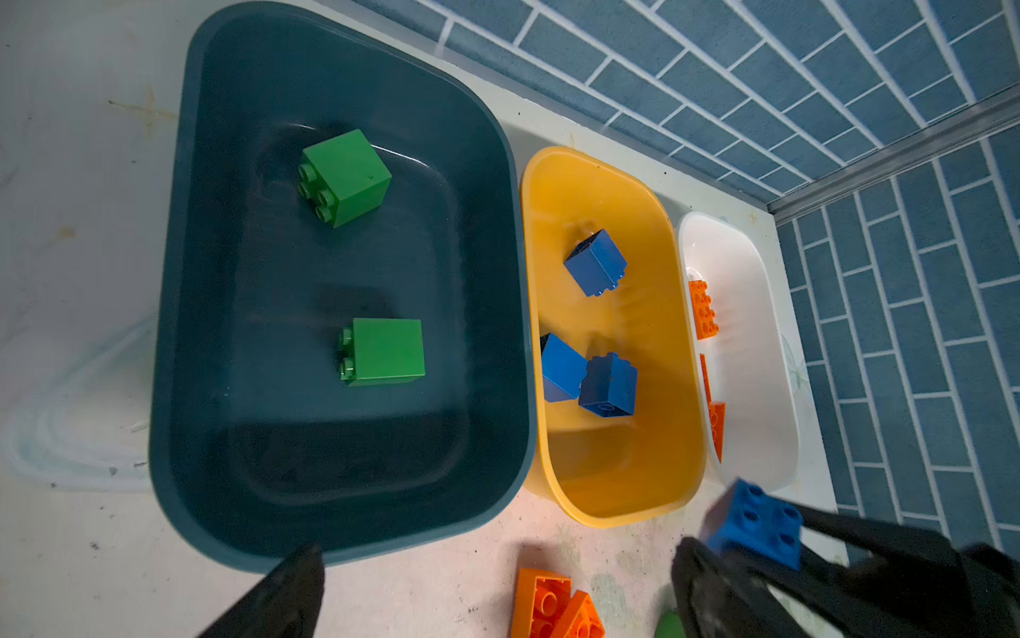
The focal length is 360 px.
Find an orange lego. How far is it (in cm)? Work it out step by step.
Position in the image: (706, 326)
Endpoints: (699, 280), (708, 337)
Span in the image = √((708 − 699)² + (337 − 280)²) = 58 px
Real span ≈ 6.2 cm
Distance = focal length × real span ÷ span in the image = 360 × 6.2 ÷ 58 = 38.5 cm
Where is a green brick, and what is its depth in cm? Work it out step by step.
Position in the image: (345, 176)
Endpoints: (304, 196), (380, 158)
Span in the image = √((380 − 304)² + (196 − 158)²) = 85 px
Real span ≈ 5.0 cm
Distance = focal length × real span ÷ span in the image = 360 × 5.0 ÷ 85 = 21.2 cm
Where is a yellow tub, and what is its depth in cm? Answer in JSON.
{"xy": [621, 468], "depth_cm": 31.0}
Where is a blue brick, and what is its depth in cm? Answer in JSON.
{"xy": [883, 370], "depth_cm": 52.9}
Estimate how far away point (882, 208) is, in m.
0.527
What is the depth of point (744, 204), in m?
0.568
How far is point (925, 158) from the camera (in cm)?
49.4
